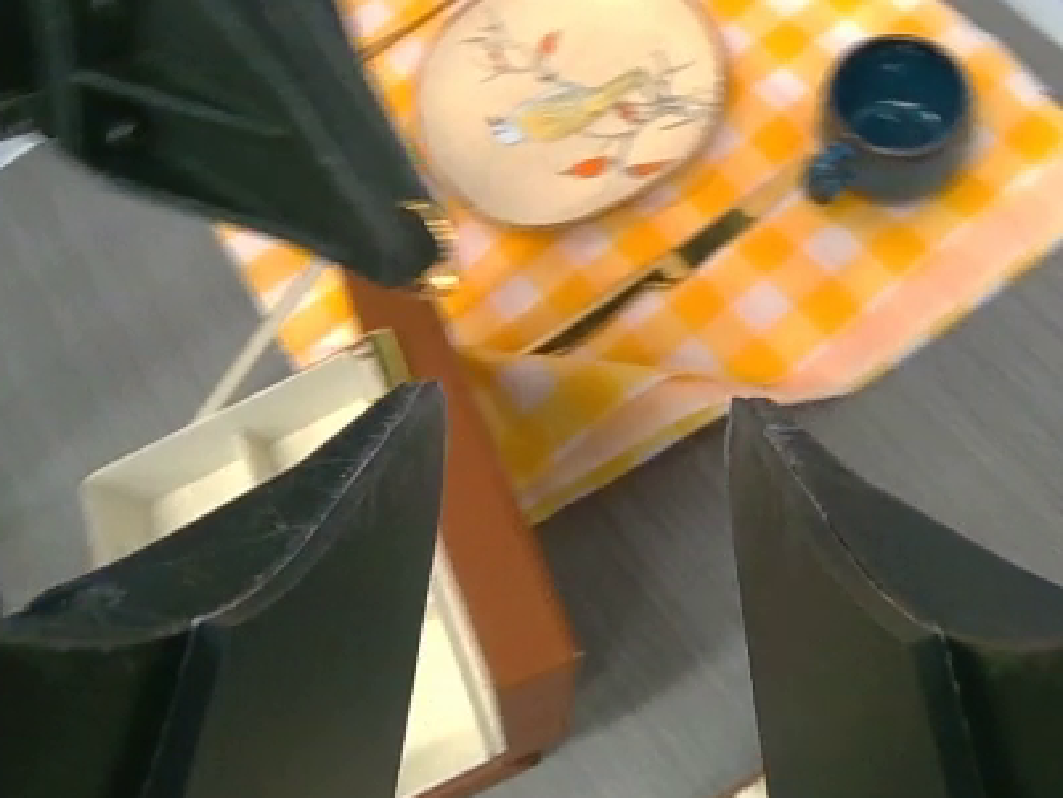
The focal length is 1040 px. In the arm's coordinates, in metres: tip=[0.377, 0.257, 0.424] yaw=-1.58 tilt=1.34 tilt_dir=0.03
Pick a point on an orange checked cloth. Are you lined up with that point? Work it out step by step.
Orange checked cloth: at (817, 298)
Spot straight below the gripper: (741, 695)
Error right in the image ≈ 0.055 m
Error up in the image ≈ 0.205 m
Image right, in the arm's axes = (cos(yaw), sin(yaw)) = (cos(-1.58), sin(-1.58)) = (-0.009, -1.000)
Image up, in the arm's axes = (-sin(yaw), cos(yaw)) = (1.000, -0.009)
Move = error right · image right + error up · image up = 0.055 · (-0.009, -1.000) + 0.205 · (1.000, -0.009) = (0.205, -0.057) m
Target = tip + move = (0.377, 0.257) + (0.205, -0.057) = (0.582, 0.200) m
Distance to move = √(0.205² + (-0.057)²) = 0.213 m
Lined up (within 0.02 m)? 0.213 ≥ 0.02, so no
